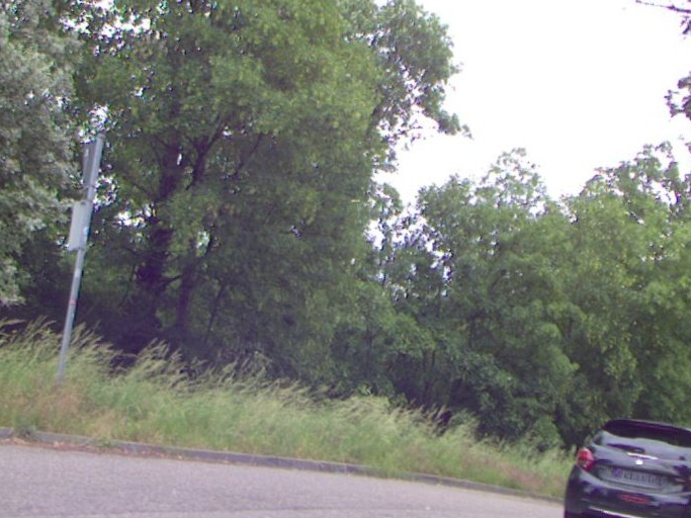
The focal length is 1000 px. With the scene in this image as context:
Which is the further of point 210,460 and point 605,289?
point 605,289

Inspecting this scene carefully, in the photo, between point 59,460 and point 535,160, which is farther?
point 535,160

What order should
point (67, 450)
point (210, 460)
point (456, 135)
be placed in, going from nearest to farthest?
point (67, 450), point (210, 460), point (456, 135)

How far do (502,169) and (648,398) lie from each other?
24605 millimetres

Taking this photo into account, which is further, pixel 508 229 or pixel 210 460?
pixel 508 229

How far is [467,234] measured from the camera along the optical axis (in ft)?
115

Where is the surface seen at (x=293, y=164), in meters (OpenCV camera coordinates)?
(-1.06, -1.81, 20.08)

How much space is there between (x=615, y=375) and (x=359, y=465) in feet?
80.8

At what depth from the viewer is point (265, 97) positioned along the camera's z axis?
18.0 m

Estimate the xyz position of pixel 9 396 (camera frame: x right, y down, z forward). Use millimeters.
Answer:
(-3670, 1442, 10625)

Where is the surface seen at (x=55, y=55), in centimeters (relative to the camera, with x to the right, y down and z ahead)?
(-482, -324, 1640)

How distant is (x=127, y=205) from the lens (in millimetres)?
27050

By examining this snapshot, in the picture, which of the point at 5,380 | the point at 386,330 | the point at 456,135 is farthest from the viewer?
the point at 456,135

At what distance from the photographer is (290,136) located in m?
18.0

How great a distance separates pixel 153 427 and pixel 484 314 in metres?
25.0

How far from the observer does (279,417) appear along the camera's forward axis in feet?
46.0

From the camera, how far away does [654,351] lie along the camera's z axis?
40.7 meters

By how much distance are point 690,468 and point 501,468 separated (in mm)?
8693

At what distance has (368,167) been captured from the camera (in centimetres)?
2504

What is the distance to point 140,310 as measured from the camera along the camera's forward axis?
25.8 meters

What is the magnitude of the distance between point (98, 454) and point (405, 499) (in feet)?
12.8

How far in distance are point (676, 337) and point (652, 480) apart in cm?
3262

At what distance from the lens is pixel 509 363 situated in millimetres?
35349
